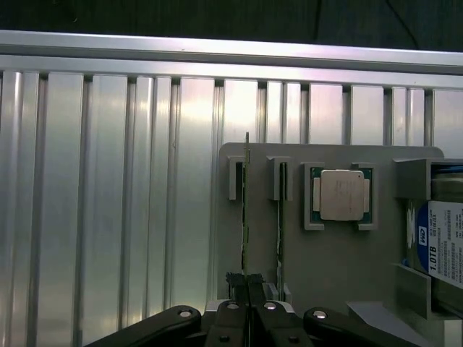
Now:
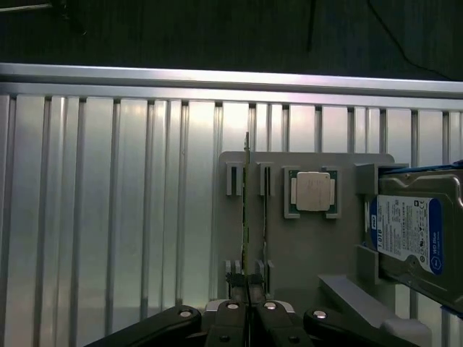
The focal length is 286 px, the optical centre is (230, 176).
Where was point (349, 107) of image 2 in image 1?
[385, 87]
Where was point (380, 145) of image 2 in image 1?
[425, 136]
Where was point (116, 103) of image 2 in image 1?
[87, 80]
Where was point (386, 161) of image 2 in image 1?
[434, 156]
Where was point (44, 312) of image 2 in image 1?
out of view
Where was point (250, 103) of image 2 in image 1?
[260, 81]
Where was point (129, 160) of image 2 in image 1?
[104, 153]
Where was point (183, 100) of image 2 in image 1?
[173, 77]
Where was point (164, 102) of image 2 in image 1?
[149, 79]
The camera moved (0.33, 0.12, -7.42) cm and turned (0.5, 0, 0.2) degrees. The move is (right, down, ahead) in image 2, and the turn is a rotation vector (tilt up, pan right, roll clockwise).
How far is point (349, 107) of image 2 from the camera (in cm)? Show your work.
Match in image 1: (385, 87)
Lens distortion: small
Without the rotation = (385, 87) rotated by (-0.5, 0, -0.2) degrees = (384, 89)
Parallax in x = 384 − 349 = 35 px
Pixels from centre = 384 − 230 = 154 px
Depth = (focal length × move right − pixels from centre × move ahead) ÷ parallax = (286 × 0.33 − 154 × (-7.42)) ÷ 35 = (94.38 − (-1142.68)) ÷ 35 = 1237.06 ÷ 35 = 35.3 cm
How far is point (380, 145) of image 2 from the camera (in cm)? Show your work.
Match in image 1: (425, 136)
Lens distortion: small
Without the rotation = (425, 136) rotated by (-0.5, 0, -0.2) degrees = (425, 138)
Parallax in x = 425 − 380 = 45 px
Pixels from centre = 425 − 230 = 195 px
Depth = (focal length × move right − pixels from centre × move ahead) ÷ parallax = (286 × 0.33 − 195 × (-7.42)) ÷ 45 = (94.38 − (-1446.9)) ÷ 45 = 1541.28 ÷ 45 = 34.3 cm
